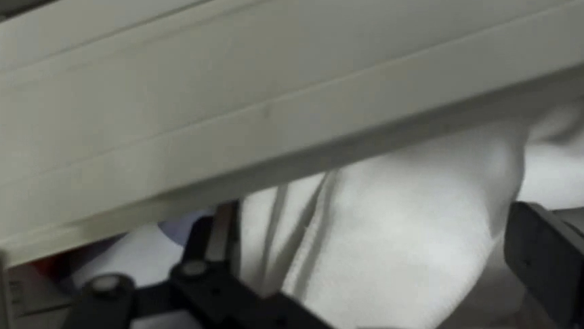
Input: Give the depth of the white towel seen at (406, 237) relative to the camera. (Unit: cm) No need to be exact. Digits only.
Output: 16
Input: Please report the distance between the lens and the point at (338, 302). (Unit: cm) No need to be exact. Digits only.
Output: 17
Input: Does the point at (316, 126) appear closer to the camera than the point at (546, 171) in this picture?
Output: Yes
